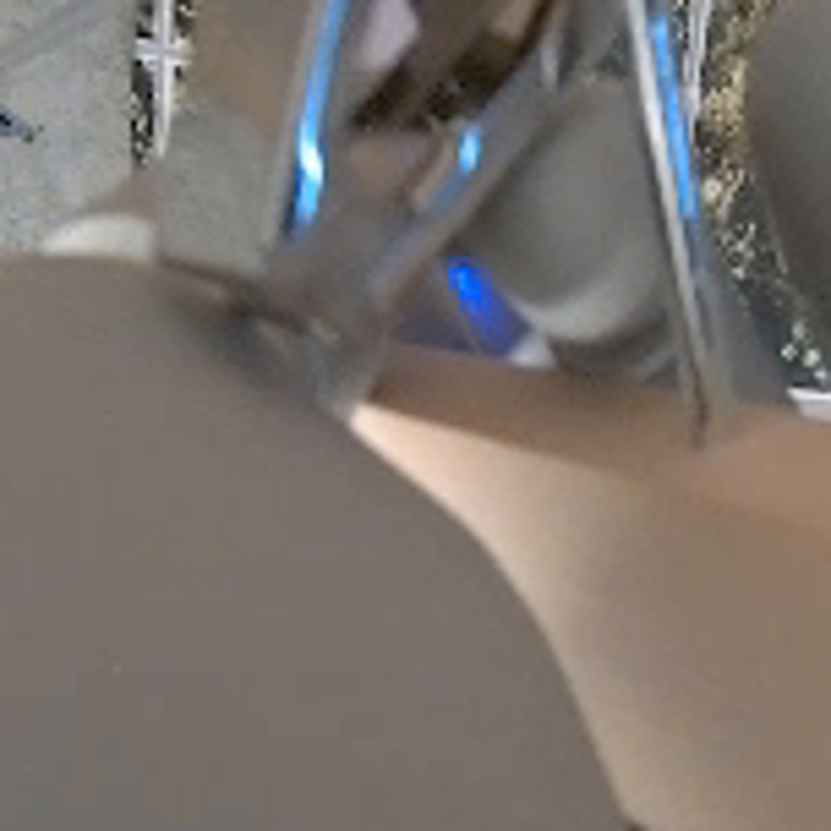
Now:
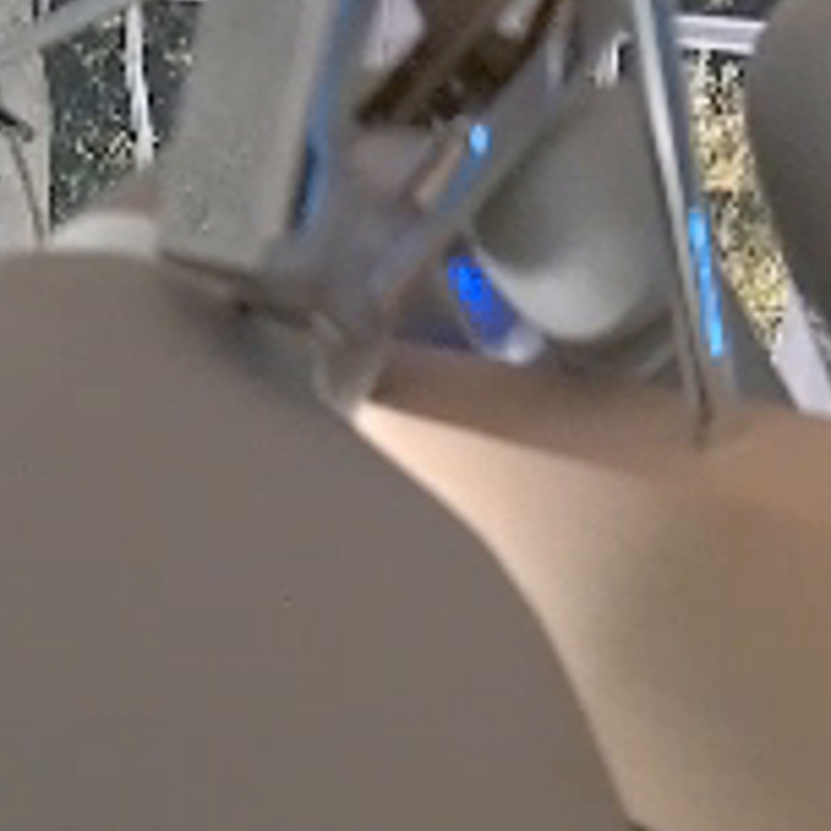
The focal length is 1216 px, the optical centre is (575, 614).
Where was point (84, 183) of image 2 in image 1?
hidden
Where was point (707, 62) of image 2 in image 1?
hidden
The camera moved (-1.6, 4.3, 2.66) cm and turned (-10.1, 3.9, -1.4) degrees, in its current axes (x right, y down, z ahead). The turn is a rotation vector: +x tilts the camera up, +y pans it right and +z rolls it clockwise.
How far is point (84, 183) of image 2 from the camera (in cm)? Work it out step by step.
Same point in image 1: hidden, so can't triangulate
Depth by eye ≈ 89.7 cm
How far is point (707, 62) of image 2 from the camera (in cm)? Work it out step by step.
Same point in image 1: hidden, so can't triangulate
Depth by eye ≈ 56.9 cm
